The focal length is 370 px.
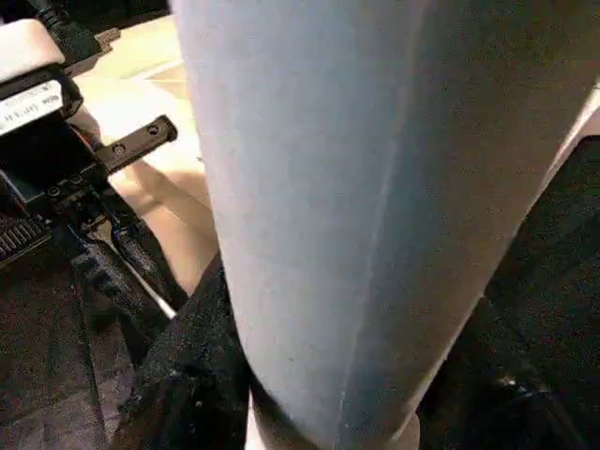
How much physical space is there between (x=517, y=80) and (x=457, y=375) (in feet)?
0.192

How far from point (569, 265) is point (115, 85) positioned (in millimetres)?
380

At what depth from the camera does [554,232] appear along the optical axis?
238 millimetres

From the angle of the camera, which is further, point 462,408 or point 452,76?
point 462,408

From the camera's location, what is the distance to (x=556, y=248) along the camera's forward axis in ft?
0.748

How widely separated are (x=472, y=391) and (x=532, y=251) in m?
0.194

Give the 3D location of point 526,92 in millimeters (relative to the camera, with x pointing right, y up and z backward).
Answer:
(22, 13, -36)

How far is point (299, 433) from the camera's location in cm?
7.9

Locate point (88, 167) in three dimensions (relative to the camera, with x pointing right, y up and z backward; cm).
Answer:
(-11.0, 3.1, -19.4)

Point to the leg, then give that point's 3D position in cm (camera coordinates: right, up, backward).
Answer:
[356, 205], at (0.7, 0.3, -4.4)

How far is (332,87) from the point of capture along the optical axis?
0.037 m

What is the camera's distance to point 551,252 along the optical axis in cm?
22.6

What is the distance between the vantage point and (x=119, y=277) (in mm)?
202

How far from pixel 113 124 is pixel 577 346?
1.155 feet

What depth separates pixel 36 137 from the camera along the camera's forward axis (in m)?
0.179

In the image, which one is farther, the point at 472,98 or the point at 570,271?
the point at 570,271

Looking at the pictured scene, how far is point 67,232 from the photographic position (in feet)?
0.635

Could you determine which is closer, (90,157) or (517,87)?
(517,87)
